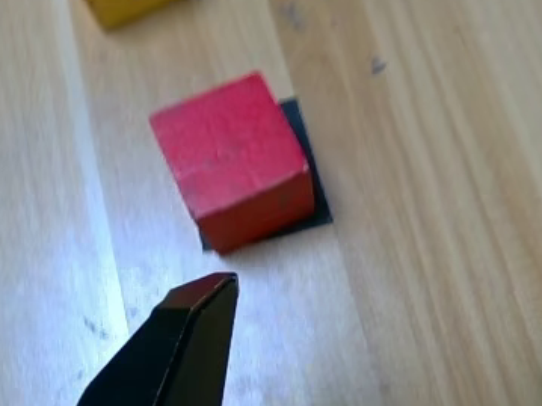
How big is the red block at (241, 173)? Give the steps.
Real size ≈ 5.2 cm
Opposite edges: (206, 94), (269, 234)
Size in pixels = √((269 - 206)² + (234 - 94)²) = 154 px
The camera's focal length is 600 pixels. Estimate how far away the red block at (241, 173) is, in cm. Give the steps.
Distance from the camera = focal length × real size / size in pixels = 600 × 5.2 / 154 = 20.3 cm
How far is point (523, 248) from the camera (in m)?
0.219
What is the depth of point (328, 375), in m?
0.205
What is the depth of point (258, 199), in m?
0.192
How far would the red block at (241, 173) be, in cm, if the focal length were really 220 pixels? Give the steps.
Distance from the camera = focal length × real size / size in pixels = 220 × 5.2 / 154 = 7.4 cm
